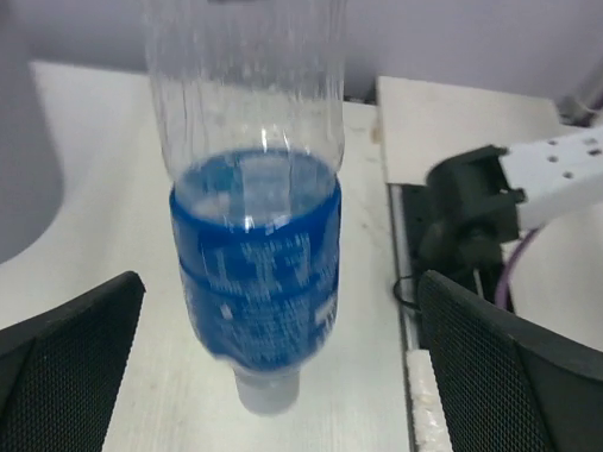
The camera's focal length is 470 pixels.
(1) Work out how far the point at (369, 289) is from the camera's viewpoint.
a: 486 millimetres
b: 264 millimetres
Solution: a
(2) Depth check: is the point at (74, 244) in front of the point at (520, 63) from the camera's point of view?
a: No
b: Yes
Solution: b
(3) How far into the scene is the point at (142, 231), counting from the camera?
a: 485 millimetres
b: 200 millimetres
c: 311 millimetres
d: 755 millimetres
Solution: a
(4) Let me know the depth of the point at (38, 244).
a: 459 millimetres
b: 211 millimetres
Solution: a
(5) Not the pixel distance, the real one: how far is the point at (520, 63) from the point at (369, 289)?
a: 148 millimetres
b: 405 millimetres
c: 245 millimetres
Solution: b
